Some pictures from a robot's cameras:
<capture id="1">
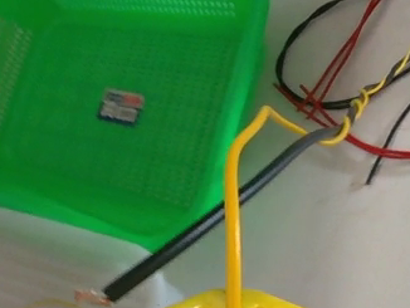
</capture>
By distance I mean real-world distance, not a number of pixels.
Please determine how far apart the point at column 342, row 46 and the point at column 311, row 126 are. 79 millimeters
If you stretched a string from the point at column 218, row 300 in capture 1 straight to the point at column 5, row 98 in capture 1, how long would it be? 569 millimeters
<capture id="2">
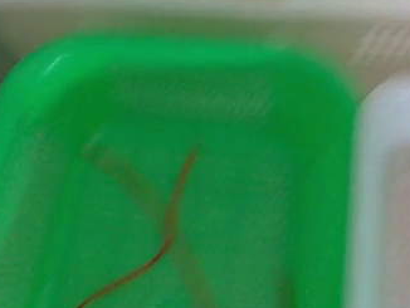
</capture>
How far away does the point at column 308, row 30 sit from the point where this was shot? 383 millimeters
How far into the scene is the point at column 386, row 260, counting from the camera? 373 millimeters
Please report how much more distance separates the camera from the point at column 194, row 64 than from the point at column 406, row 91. 50 millimeters
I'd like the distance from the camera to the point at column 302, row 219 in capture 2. 390 millimeters
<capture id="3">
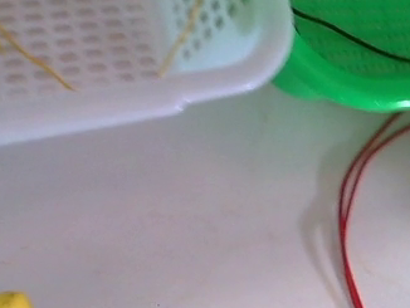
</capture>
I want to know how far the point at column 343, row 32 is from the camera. 352 millimeters
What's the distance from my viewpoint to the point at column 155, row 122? 312 millimeters
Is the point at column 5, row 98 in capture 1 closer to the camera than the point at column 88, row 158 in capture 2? no
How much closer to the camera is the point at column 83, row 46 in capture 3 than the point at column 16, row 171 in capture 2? 59 millimeters
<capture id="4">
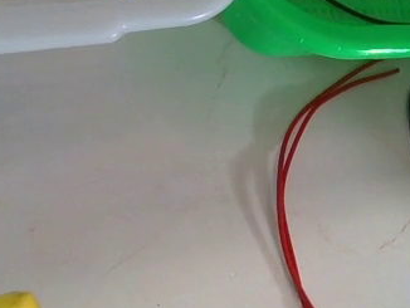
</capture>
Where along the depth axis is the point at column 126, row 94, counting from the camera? 287 millimeters
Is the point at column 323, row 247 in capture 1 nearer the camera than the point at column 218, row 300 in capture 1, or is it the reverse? the point at column 218, row 300 in capture 1
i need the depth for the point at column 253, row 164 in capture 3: 321 millimeters
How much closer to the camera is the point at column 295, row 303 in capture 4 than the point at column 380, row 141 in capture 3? 55 millimeters
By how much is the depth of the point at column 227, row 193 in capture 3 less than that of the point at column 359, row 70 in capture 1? 109 millimeters
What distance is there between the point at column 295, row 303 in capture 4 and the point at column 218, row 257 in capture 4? 54 millimeters
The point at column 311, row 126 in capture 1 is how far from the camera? 429 millimeters
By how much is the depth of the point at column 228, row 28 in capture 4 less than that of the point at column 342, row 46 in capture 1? 123 millimeters
